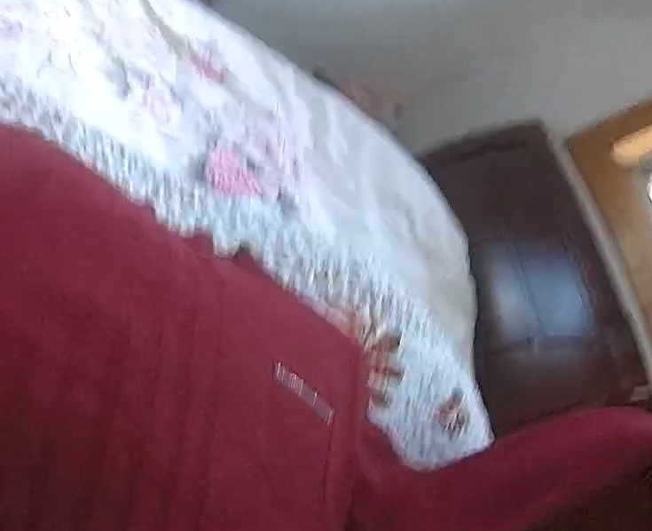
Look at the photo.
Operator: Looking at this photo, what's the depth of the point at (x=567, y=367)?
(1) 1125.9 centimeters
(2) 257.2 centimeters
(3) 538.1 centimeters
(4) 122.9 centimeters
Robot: 4
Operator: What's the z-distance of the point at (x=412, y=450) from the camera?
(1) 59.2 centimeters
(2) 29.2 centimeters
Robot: 1
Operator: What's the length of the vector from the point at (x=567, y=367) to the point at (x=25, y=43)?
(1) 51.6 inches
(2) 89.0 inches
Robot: 1
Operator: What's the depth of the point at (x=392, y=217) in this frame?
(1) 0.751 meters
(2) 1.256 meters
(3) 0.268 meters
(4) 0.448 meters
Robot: 2
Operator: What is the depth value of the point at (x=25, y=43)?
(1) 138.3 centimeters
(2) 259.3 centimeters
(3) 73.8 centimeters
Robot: 3
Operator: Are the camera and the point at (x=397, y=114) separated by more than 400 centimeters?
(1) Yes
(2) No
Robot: 2
